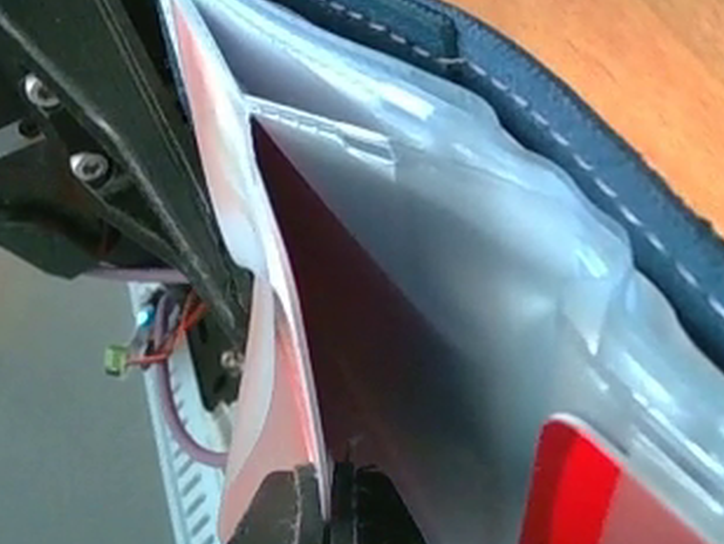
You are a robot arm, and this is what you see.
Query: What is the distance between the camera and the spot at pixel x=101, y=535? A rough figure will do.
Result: about 52cm
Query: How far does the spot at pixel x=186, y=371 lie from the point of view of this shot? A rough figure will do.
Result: about 48cm
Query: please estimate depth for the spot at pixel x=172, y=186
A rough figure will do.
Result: about 13cm
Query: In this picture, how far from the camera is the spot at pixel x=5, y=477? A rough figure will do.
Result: about 64cm
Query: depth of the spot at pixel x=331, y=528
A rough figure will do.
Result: about 8cm
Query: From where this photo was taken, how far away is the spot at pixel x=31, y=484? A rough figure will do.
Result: about 60cm
